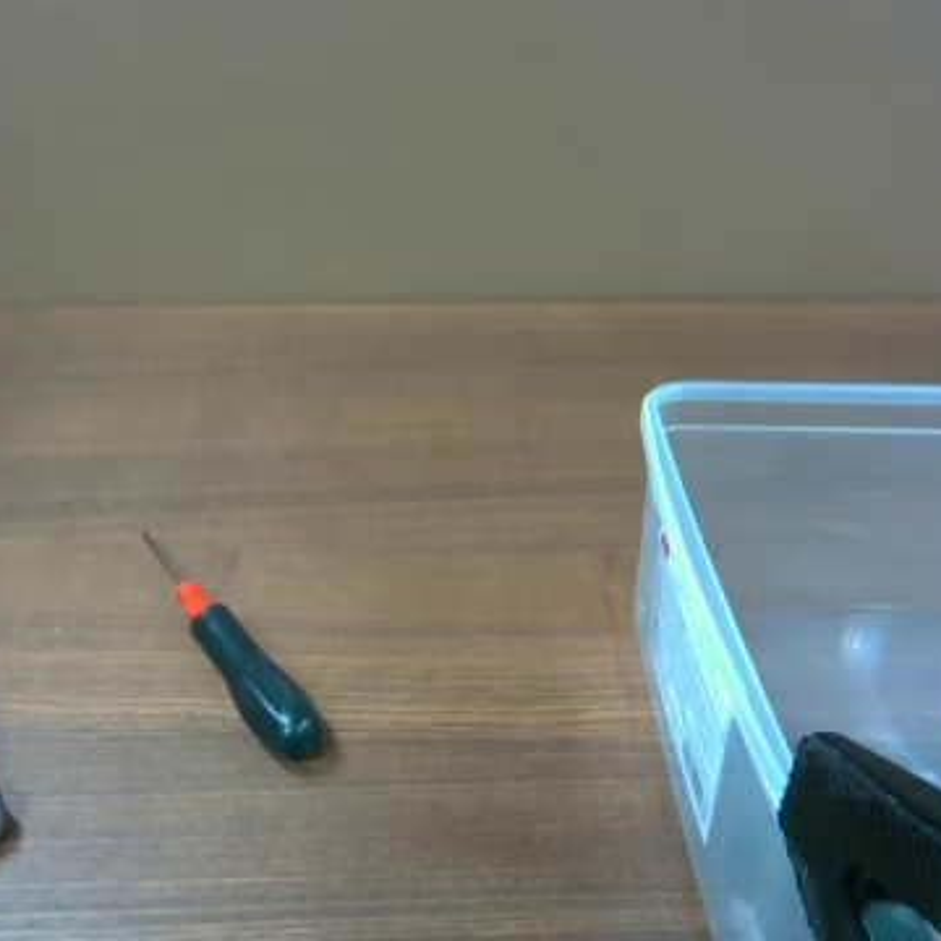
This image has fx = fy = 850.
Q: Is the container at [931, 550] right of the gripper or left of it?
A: right
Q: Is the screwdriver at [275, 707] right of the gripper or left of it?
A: left
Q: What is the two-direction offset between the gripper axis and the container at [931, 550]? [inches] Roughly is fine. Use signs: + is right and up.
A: (8, -4)
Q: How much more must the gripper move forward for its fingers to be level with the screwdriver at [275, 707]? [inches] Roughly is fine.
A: 6
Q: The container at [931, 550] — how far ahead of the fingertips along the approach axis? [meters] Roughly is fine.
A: 0.21
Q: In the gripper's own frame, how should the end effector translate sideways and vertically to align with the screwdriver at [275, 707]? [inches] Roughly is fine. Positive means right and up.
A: (-2, -5)
